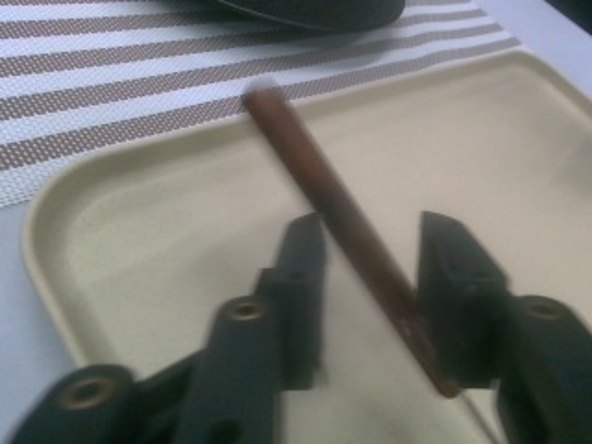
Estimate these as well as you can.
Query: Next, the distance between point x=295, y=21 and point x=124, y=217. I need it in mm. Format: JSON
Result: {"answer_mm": 141}
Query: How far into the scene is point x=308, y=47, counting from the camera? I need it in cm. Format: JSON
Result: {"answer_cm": 23.8}
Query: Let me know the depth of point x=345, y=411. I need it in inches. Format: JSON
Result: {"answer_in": 4.8}
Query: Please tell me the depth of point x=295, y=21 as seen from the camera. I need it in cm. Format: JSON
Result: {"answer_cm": 21.3}
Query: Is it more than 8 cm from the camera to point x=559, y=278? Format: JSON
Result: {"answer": true}
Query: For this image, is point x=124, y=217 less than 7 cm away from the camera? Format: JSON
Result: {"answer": false}
